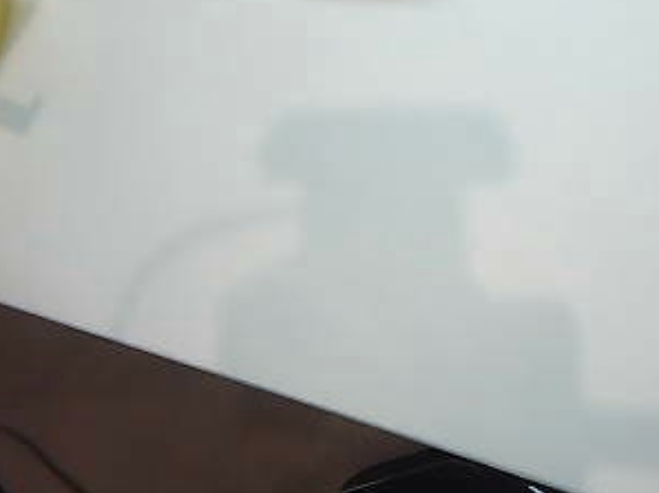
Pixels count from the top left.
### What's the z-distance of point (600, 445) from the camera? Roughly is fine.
Looks like 0.32 m.

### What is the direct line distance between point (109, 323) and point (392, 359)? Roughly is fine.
Approximately 0.13 m.

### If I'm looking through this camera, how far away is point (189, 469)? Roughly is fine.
Roughly 1.45 m from the viewpoint.

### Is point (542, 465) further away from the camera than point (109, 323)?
no

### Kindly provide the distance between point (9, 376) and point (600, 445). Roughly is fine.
That's roughly 1.44 m.

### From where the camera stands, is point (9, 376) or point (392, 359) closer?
Point (392, 359), by the look of it.

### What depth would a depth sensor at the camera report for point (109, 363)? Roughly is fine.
Approximately 1.54 m.

